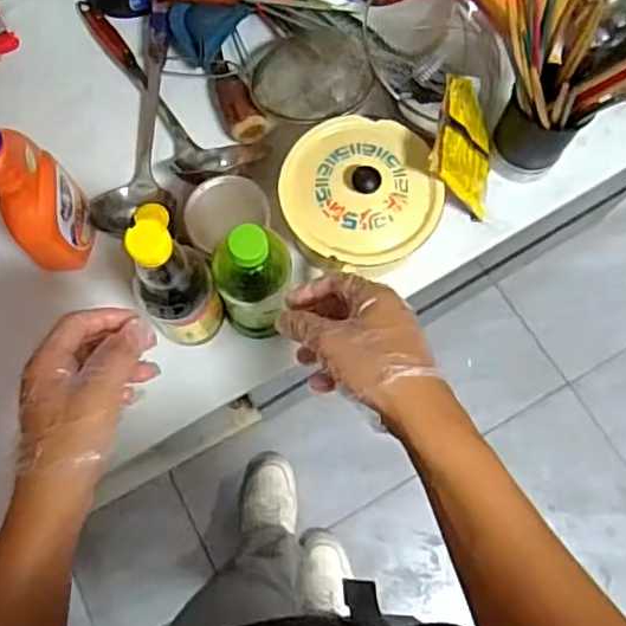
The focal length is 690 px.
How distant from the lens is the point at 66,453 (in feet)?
1.356

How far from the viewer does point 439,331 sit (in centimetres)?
152.9

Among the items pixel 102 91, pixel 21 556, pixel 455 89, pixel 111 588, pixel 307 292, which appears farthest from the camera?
pixel 111 588

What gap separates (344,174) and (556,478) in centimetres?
107.4

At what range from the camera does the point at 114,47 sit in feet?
2.549

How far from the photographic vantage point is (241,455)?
150.2cm

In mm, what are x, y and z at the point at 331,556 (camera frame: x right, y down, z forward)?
(27, 439, 1366)

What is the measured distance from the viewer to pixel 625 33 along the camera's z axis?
61.6cm

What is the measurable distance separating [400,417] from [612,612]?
137 mm

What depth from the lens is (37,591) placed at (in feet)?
1.321

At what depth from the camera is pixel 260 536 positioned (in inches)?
52.26

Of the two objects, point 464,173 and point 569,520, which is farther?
point 569,520

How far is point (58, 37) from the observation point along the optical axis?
78.7 cm

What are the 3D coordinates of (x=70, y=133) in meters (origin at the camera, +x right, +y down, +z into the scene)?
(-0.286, -0.211, 0.768)

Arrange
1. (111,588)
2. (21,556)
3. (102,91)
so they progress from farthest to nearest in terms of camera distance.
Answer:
1. (111,588)
2. (102,91)
3. (21,556)

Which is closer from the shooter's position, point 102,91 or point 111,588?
point 102,91

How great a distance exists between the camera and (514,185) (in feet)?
2.499

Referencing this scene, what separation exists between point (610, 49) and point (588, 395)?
3.390ft

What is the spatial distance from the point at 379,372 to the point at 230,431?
1.099m

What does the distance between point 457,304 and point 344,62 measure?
0.911 m

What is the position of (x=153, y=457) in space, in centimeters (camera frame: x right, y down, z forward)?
(-33.3, 29.2, 145.0)

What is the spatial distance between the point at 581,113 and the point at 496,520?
39.7 centimetres

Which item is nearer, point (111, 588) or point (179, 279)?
point (179, 279)
